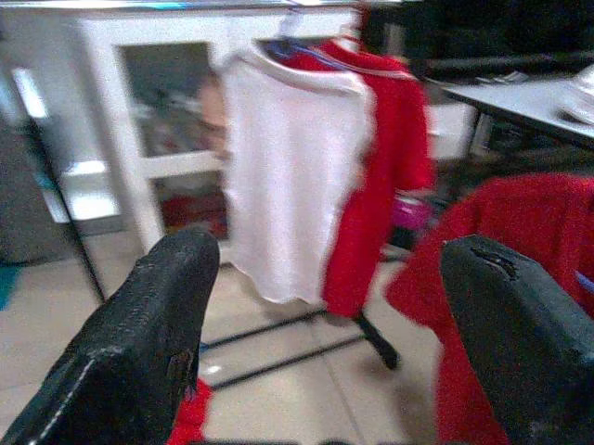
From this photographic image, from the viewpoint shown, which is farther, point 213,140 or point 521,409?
point 213,140

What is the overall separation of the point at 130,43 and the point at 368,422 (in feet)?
3.494

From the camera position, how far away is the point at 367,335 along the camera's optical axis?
3.434 ft

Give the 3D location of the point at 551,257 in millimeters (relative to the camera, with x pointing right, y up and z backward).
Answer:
(223, -29, -336)

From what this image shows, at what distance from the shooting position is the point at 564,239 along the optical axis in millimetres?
327

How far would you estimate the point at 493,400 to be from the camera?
0.258 ft

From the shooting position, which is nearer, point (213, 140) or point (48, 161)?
point (48, 161)

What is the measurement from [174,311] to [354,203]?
29.53 inches

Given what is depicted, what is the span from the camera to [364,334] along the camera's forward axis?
1.061 metres

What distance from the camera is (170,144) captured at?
1.090m

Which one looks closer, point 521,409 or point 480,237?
point 521,409

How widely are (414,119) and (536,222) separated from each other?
1.396ft

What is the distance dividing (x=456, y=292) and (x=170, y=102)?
109.3 centimetres

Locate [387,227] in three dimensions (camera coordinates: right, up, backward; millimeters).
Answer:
(194, -7, -854)

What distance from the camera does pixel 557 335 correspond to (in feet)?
0.209

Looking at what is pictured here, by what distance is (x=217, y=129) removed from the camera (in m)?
0.779

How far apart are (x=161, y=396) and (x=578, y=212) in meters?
0.361

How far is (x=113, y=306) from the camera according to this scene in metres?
0.065

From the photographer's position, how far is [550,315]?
2.61 inches

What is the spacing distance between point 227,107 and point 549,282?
765 mm

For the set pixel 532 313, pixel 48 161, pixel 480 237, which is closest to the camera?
pixel 532 313

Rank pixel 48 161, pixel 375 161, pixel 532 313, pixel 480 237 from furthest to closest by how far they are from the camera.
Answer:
pixel 375 161 > pixel 48 161 > pixel 480 237 > pixel 532 313

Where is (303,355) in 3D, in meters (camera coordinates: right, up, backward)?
(0.007, -0.353, -1.016)
